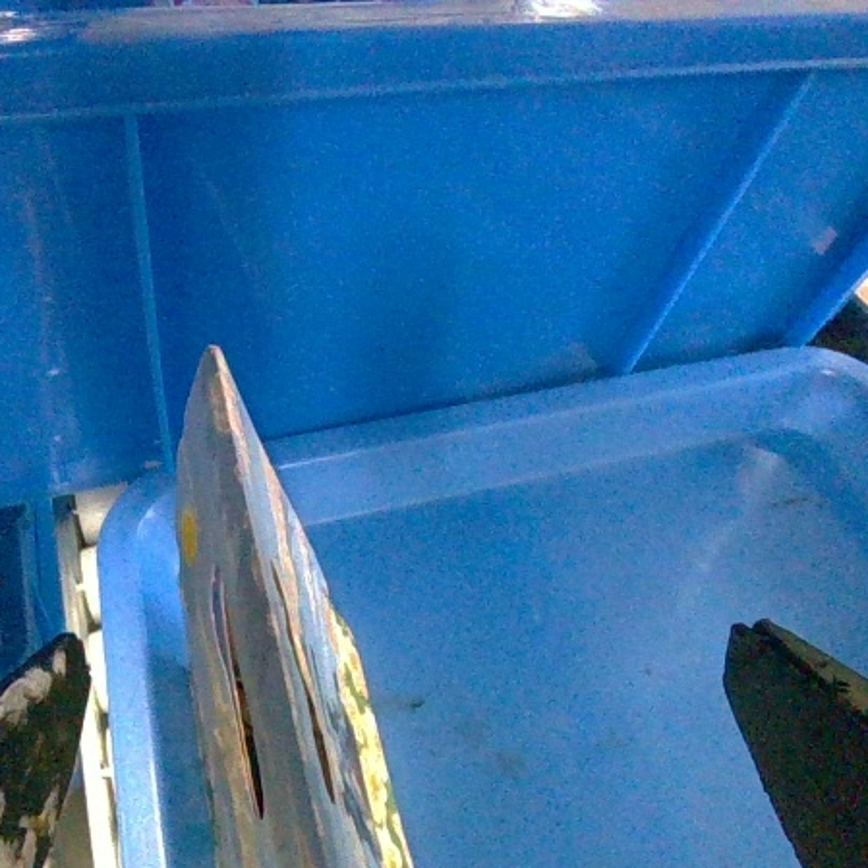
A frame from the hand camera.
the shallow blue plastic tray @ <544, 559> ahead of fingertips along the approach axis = 17.4 centimetres
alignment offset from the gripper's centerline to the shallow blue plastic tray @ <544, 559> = 6.8 centimetres right, 11.5 centimetres down
